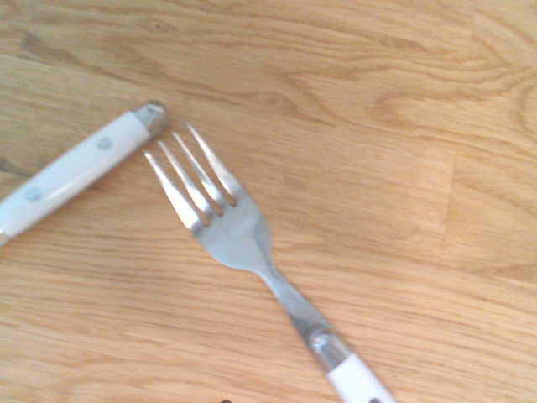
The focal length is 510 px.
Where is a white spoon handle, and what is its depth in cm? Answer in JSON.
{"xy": [71, 172], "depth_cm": 19.3}
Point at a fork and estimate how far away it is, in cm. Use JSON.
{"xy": [244, 239], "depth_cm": 20.6}
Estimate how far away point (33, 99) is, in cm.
21.5
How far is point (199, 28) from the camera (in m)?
0.229
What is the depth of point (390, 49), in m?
0.234
